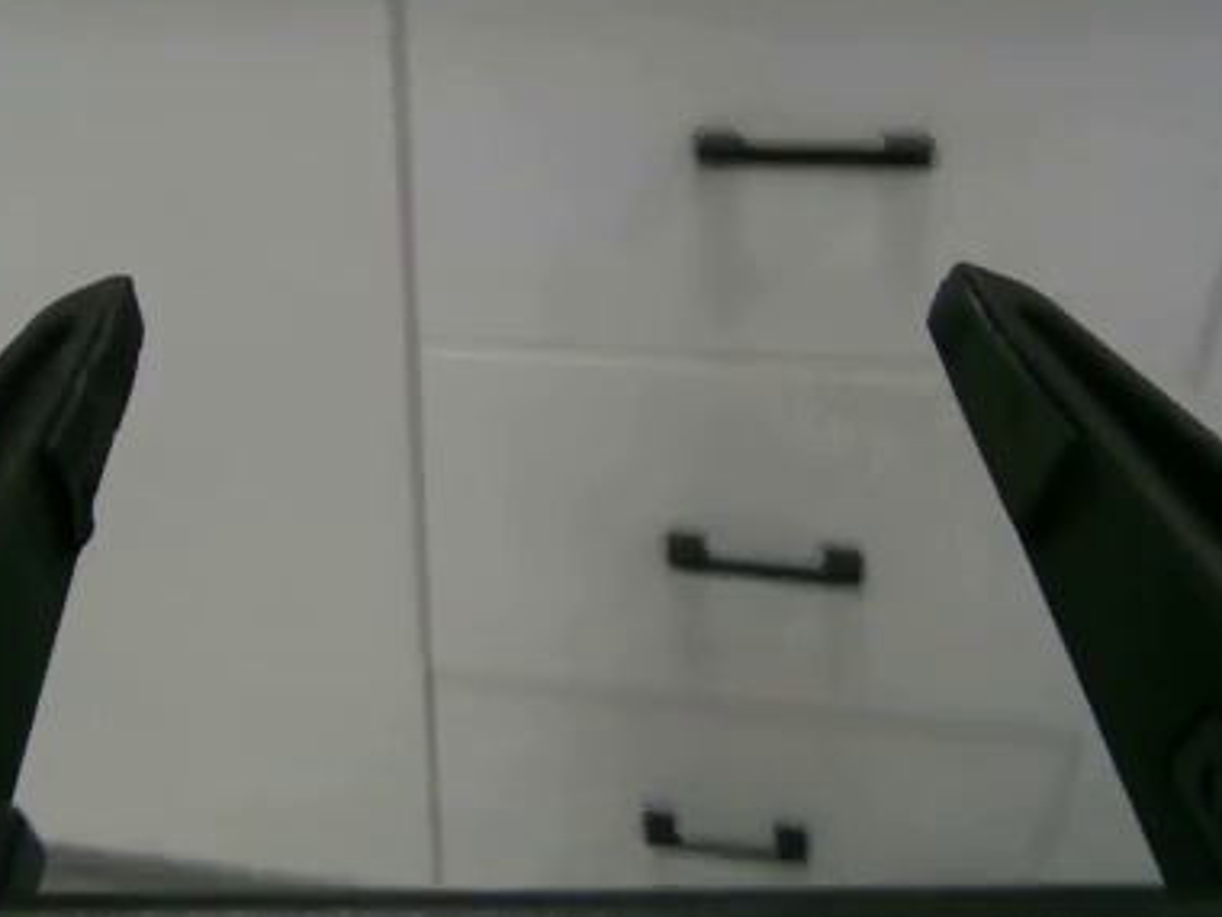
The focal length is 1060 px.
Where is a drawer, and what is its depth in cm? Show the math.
Position in the image: (918, 805)
Endpoints: (442, 783), (1062, 783)
Size in pixels = 1062 - 442 = 620 px
Real size ≈ 37.4 cm
Depth = focal length × real size / size in pixels = 1060 × 37.4 / 620 = 63.9 cm
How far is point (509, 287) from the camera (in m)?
0.533
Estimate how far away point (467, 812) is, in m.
0.699
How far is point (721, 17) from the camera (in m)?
0.462
